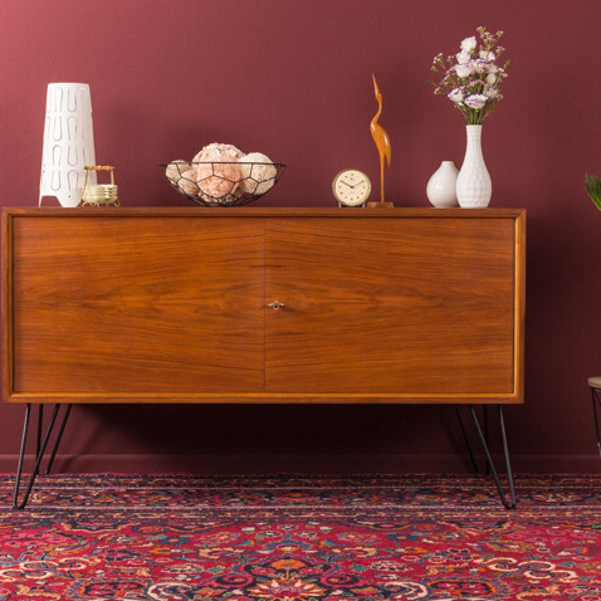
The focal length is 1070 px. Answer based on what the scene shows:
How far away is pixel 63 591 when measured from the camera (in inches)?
101

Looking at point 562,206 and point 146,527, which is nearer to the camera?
point 146,527

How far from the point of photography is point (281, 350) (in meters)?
3.37

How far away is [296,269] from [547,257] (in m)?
1.09

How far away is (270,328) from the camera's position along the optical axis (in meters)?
3.37

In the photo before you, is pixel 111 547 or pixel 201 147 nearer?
pixel 111 547

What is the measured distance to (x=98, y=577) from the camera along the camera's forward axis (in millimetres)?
2674

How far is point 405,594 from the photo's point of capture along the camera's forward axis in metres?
2.56

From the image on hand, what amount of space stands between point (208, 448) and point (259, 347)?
2.40 ft

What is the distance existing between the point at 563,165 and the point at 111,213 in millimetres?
1670

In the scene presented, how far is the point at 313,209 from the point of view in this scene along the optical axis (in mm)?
3344

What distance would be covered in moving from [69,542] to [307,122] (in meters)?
1.75

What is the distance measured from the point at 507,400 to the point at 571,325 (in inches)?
27.2

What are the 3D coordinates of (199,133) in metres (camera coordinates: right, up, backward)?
(-0.37, 0.60, -3.91)

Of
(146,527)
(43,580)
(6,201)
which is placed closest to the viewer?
(43,580)

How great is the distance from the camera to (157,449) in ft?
12.9

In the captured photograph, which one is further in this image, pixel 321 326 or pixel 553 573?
pixel 321 326

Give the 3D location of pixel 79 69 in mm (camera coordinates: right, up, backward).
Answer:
(-798, 834, -3886)

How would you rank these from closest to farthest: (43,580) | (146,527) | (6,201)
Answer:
(43,580)
(146,527)
(6,201)

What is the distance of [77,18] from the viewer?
3.89 m

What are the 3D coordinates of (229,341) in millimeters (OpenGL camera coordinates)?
(-223, -128, -3369)

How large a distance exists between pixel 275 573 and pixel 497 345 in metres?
1.12

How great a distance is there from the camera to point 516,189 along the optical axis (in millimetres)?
3940
